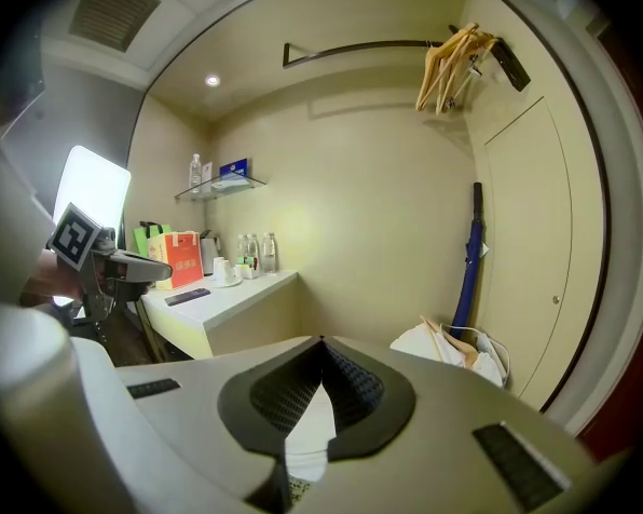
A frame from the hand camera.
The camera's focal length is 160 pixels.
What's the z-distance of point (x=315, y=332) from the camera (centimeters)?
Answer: around 89.0 cm
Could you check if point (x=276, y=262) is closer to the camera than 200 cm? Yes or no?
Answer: yes
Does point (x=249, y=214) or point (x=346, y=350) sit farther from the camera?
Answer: point (x=249, y=214)
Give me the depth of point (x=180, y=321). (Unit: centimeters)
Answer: around 38.7 cm
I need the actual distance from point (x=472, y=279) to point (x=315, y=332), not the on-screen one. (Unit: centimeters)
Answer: around 82.7 cm
